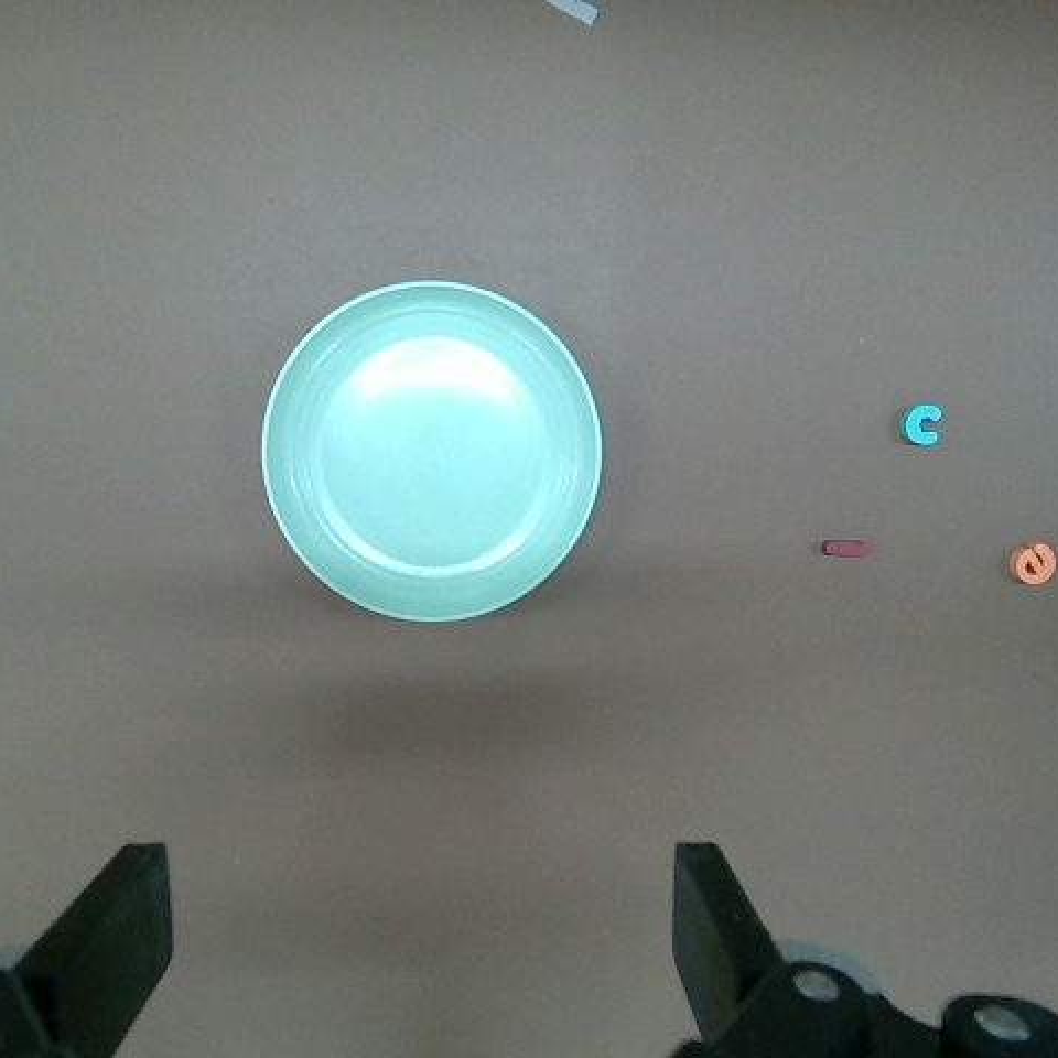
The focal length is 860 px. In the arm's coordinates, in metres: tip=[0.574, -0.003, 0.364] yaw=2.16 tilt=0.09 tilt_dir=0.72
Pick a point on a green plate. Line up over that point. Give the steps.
Green plate: pixel (433, 450)
Spot straight below the gripper: (454, 536)
Offset right in the picture ≈ -0.012 m
Offset up in the picture ≈ 0.052 m
Picture right, in the arm's axes = (cos(yaw), sin(yaw)) = (cos(2.16), sin(2.16)) = (-0.556, 0.831)
Picture up, in the arm's axes = (-sin(yaw), cos(yaw)) = (-0.831, -0.556)
Move = offset right · picture right + offset up · picture up = -0.012 · (-0.556, 0.831) + 0.052 · (-0.831, -0.556) = (-0.037, -0.039) m
Goal = tip + move = (0.574, -0.003) + (-0.037, -0.039) = (0.537, -0.042) m
Length of the move = √((-0.037)² + (-0.039)²) = 0.054 m
Lined up already (within 0.02 m)? 0.054 ≥ 0.02, so no
